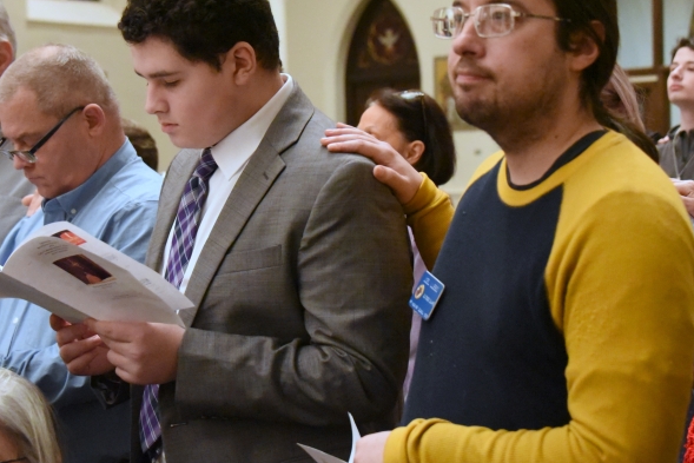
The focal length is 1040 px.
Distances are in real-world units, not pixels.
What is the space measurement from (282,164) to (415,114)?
1320 mm

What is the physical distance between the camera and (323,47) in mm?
11497

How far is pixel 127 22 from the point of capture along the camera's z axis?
1.92 meters

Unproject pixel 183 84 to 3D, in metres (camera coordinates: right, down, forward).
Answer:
(-0.30, -0.27, 1.90)

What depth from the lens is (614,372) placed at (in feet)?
4.05

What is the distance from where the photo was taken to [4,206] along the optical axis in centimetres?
293

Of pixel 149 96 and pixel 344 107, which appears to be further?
pixel 344 107

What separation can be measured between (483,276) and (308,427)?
62 centimetres

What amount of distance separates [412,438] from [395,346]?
0.45 m

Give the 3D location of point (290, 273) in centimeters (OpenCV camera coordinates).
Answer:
(-10, 8, 184)

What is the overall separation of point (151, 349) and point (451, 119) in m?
9.30

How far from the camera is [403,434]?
1423mm

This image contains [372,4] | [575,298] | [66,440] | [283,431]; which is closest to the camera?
[575,298]

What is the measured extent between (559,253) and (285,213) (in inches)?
26.2

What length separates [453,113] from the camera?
1076 cm

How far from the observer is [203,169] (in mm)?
2058

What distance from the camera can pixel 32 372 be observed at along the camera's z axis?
7.07ft

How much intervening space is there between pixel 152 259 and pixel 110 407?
37cm

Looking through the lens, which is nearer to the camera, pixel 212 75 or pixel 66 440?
pixel 212 75

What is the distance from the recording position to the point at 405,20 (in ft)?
35.9

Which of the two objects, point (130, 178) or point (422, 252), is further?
point (130, 178)

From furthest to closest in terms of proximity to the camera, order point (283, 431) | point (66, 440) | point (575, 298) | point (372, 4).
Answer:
1. point (372, 4)
2. point (66, 440)
3. point (283, 431)
4. point (575, 298)

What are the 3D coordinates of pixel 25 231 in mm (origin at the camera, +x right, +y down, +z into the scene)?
(-821, 0, 2646)
